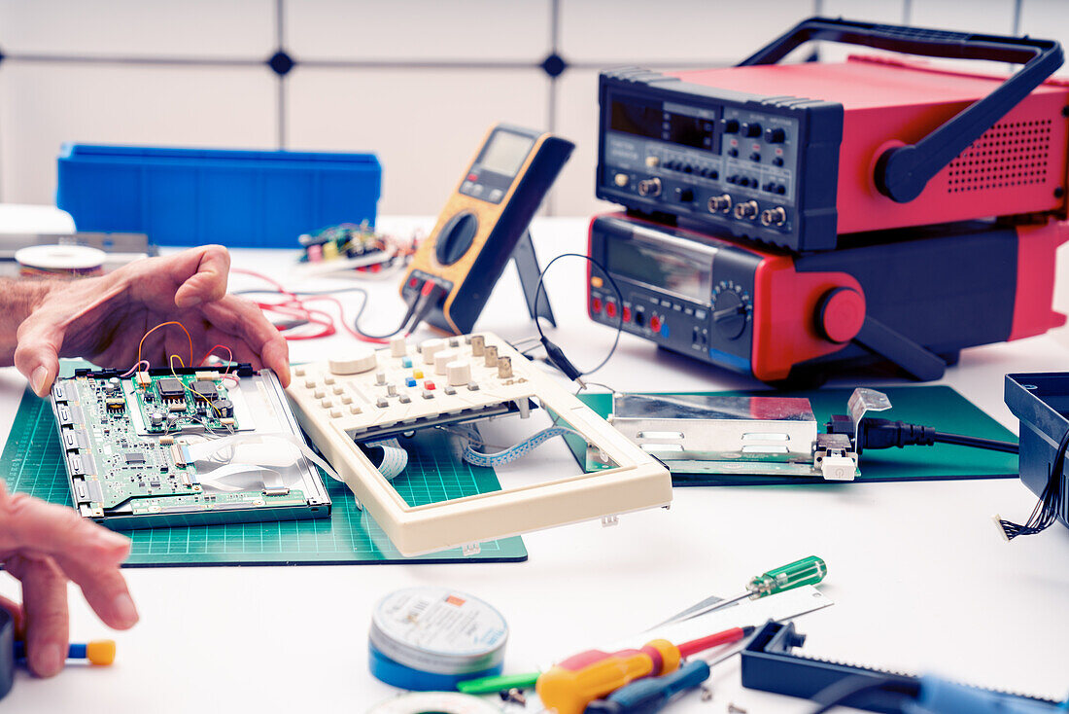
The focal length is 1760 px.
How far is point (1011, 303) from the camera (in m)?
1.394
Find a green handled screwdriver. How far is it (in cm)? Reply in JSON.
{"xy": [762, 586], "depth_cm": 103.6}
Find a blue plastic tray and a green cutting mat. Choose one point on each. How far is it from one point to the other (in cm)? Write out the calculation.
Blue plastic tray: at (216, 192), depth ≈ 169.9 cm
Green cutting mat: at (882, 460), depth ≈ 121.8 cm
Offset across the image ≈ 59.5 cm
Depth offset = 169.9 - 121.8 = 48.1 cm
Distance = sqrt(offset across the image^2 + depth offset^2) = sqrt(59.5^2 + 48.1^2) = 76.5 cm
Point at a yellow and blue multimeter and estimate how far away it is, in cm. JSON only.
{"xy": [489, 227], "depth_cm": 143.1}
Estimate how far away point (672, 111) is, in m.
1.369
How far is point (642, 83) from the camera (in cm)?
138.7
